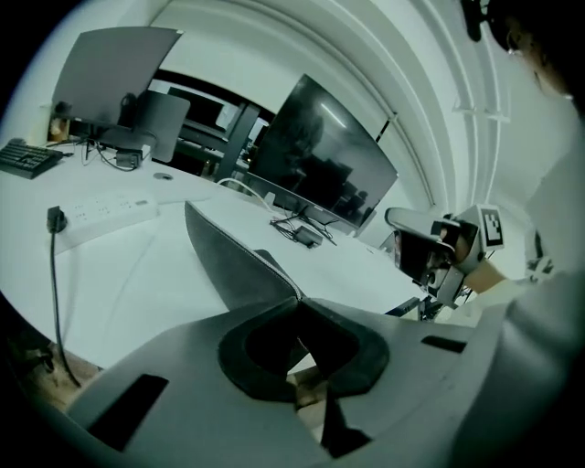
The distance from the camera to pixel (199, 152) is 25.7 inches.
Pixel (208, 150) has a depth from the camera of 26.1 inches.
The camera sees pixel (251, 240) at a depth of 12.9 inches.
Seen from the camera, pixel (300, 129) lies at a depth of 14.0 inches.
